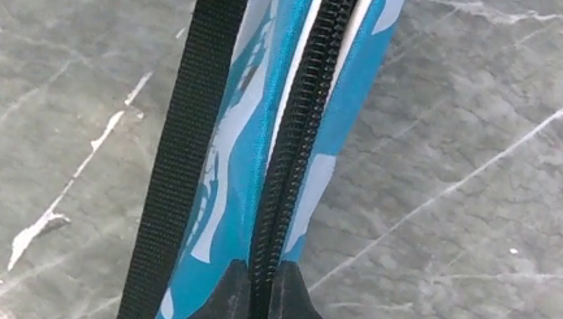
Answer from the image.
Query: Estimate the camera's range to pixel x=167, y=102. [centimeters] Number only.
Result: 27.7
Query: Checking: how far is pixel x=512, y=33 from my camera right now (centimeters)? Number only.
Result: 31.7
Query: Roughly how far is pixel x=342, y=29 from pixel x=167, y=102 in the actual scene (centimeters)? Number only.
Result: 16.9
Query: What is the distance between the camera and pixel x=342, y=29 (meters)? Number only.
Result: 0.122
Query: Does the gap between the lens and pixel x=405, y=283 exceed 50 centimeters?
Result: No
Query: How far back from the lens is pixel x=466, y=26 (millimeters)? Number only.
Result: 312
